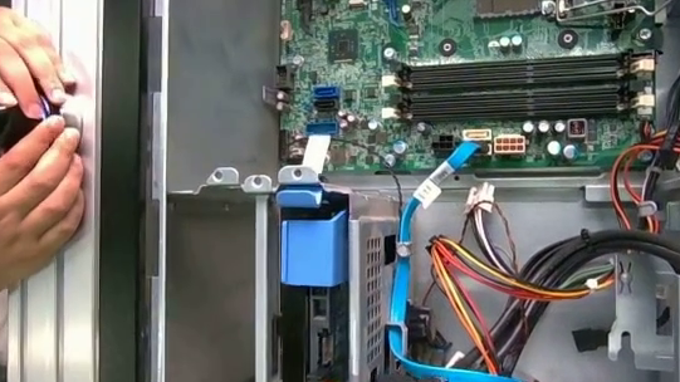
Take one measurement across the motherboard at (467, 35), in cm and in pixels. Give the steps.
Physical size ~ 24.3 cm
Endpoints: (280, 35), (658, 35)
Size in the image = 658 - 280 = 378 px
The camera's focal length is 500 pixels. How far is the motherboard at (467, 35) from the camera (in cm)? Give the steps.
Depth = focal length * physical size / size in the image = 500 * 24.3 / 378 = 32.1 cm
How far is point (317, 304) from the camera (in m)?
0.204
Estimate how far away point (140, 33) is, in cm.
20.2
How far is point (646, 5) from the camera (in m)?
0.288
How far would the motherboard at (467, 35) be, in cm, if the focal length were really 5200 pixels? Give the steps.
Depth = focal length * physical size / size in the image = 5200 * 24.3 / 378 = 334.3 cm
